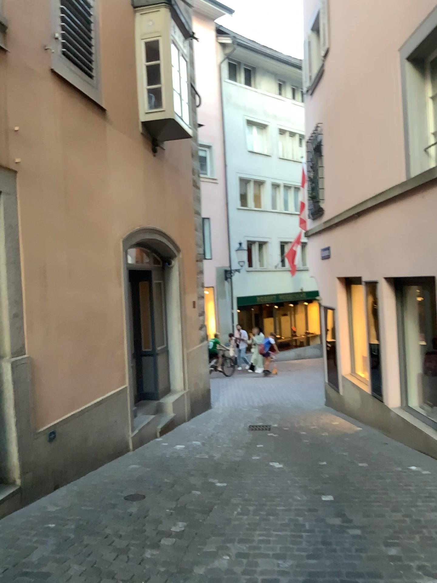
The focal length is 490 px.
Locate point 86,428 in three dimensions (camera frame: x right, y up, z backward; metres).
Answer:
(-1.33, -1.46, -4.97)

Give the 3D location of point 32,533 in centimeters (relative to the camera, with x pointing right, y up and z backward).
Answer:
(-131, -174, -344)

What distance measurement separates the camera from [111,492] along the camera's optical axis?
4.33 meters

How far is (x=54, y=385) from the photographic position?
4574mm

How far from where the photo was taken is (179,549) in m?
3.18

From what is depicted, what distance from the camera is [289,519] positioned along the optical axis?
365cm

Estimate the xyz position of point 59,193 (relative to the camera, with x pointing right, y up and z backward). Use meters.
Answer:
(-1.55, 0.90, -4.79)

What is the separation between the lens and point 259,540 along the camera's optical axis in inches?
130

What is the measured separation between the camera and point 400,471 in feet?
15.8

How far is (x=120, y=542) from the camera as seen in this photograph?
3.28 meters

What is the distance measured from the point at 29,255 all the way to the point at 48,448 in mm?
1737

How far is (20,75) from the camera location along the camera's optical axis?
4.22 metres

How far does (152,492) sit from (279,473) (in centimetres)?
130

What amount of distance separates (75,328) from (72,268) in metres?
0.61

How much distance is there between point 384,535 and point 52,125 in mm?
4466

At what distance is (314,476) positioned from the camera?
474cm
